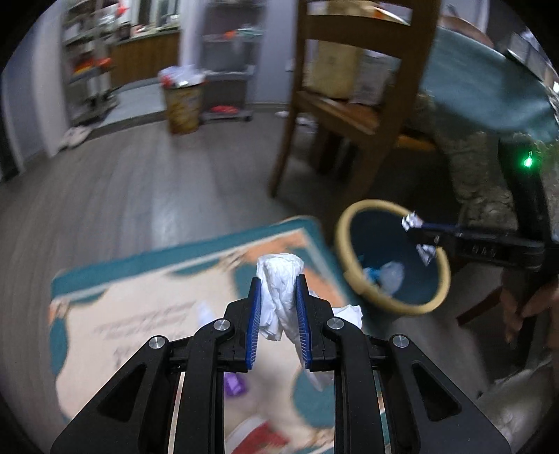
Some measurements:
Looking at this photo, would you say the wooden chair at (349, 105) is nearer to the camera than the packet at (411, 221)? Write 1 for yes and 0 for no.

0

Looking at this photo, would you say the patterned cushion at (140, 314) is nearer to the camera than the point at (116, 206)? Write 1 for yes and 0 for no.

1

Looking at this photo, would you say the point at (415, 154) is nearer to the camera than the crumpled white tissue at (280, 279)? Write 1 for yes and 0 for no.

0

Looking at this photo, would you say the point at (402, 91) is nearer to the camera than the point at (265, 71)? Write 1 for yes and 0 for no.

1

